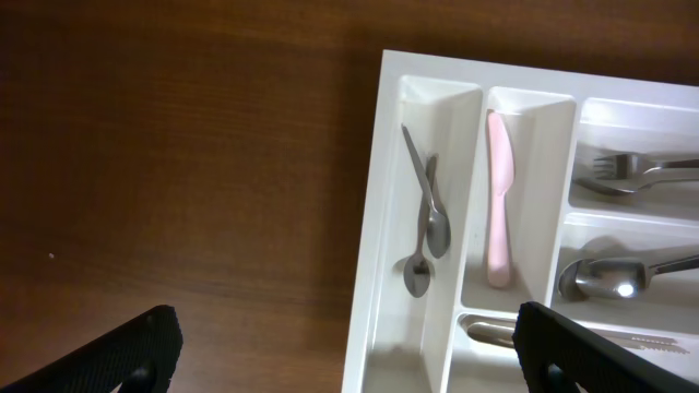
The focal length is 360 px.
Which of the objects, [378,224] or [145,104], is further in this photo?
[145,104]

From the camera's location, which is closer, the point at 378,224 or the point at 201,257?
the point at 378,224

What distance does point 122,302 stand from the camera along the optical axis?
0.375m

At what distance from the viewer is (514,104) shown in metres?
0.330

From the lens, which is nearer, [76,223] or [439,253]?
[439,253]

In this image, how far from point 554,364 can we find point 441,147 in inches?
11.47

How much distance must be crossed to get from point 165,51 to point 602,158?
451 millimetres

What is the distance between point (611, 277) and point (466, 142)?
0.655 feet

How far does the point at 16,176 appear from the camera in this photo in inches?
14.52

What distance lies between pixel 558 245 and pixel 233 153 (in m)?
0.322

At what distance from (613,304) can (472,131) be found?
0.756ft

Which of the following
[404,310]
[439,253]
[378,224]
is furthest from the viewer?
[404,310]

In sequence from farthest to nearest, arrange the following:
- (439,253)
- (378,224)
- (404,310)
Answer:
(404,310) > (439,253) > (378,224)

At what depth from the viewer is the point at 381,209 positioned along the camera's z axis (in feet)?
1.030

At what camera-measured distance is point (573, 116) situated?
306 millimetres

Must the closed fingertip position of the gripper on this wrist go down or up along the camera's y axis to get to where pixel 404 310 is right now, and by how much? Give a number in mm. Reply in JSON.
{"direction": "down", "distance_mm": 84}

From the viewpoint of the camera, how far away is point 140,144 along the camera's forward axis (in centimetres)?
36.4

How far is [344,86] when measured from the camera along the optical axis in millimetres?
355

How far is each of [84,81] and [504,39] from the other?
1.402ft

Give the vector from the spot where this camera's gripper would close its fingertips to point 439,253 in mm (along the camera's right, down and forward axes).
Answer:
(87, 21, 248)

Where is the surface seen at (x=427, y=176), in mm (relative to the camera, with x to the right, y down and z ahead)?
(77, -21, 356)

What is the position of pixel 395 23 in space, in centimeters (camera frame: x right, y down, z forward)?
(4.5, -17.2, 35.0)

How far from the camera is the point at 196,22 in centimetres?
35.5

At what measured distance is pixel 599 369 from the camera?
0.065 meters

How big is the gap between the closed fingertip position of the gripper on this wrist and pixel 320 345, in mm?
306

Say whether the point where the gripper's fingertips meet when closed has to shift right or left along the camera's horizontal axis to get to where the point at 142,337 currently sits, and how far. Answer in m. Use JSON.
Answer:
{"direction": "left", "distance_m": 0.046}

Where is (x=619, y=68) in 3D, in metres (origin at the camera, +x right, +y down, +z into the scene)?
(0.267, -0.128, 0.348)
